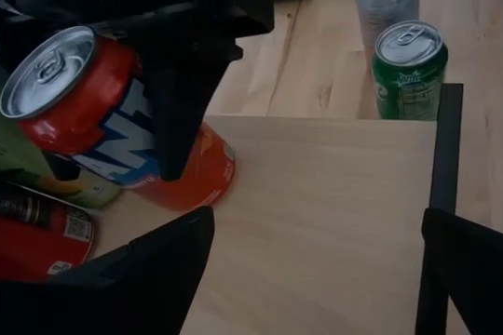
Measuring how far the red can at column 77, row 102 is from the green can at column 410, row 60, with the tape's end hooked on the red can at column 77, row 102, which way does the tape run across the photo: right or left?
right
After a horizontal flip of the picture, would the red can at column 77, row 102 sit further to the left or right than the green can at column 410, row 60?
right
